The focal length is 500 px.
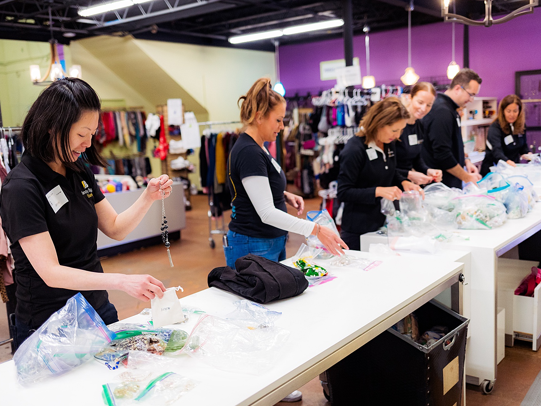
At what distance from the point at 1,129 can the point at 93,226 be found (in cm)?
214

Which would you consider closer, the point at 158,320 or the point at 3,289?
the point at 158,320

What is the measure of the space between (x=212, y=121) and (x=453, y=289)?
1026 cm

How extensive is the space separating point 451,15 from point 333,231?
6.72 ft

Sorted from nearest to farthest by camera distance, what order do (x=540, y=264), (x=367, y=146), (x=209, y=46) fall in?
(x=367, y=146), (x=540, y=264), (x=209, y=46)

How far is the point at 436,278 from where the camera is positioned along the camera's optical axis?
2186mm

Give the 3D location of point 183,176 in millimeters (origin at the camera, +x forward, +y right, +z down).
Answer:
(10801, -1903, -582)

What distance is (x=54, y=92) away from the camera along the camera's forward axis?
5.10 feet

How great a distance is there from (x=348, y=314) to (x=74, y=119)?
1.15 meters

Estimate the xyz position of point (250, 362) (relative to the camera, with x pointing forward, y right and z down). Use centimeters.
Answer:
(144, -6, 46)

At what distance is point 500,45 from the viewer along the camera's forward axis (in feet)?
32.2

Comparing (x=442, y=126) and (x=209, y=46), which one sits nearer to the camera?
(x=442, y=126)

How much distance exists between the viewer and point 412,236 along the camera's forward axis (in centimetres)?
280

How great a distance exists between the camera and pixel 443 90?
10.3 m

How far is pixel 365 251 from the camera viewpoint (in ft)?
9.81

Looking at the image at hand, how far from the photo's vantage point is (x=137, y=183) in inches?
276

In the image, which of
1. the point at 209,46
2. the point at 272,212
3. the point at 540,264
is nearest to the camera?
the point at 272,212

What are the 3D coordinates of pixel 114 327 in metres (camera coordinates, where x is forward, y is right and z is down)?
(1.71, -0.54, 0.43)

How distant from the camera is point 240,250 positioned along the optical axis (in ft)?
8.46

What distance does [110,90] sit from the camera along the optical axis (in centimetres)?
1082

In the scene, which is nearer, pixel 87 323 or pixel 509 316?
pixel 87 323

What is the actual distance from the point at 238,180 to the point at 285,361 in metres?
1.21

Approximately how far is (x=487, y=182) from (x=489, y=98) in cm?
664
